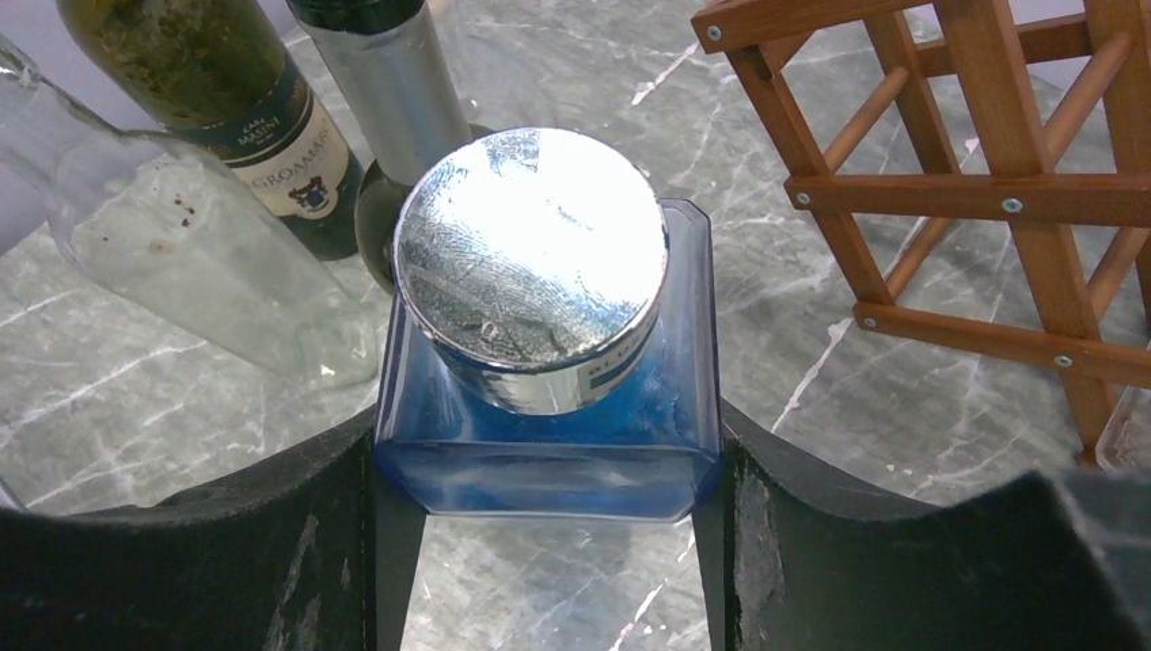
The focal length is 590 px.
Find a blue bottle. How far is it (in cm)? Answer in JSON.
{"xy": [549, 387], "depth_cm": 7.8}
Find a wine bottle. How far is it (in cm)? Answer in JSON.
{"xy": [193, 53], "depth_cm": 25.5}
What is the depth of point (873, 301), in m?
0.377
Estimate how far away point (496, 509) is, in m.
0.114
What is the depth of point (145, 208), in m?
0.204
